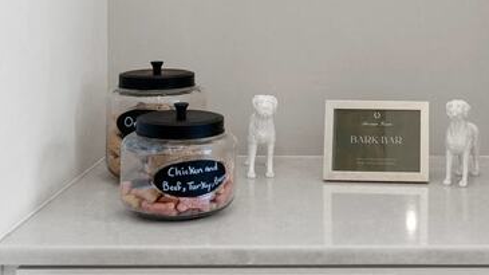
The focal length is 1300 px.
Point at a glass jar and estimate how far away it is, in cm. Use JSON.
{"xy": [178, 165], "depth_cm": 212.9}
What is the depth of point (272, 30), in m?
2.62
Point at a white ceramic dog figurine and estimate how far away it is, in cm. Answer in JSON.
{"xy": [461, 142], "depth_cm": 238.7}
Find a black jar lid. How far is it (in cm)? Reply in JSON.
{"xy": [180, 124], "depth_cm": 213.5}
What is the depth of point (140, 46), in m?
2.62
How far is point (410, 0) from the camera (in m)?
2.62
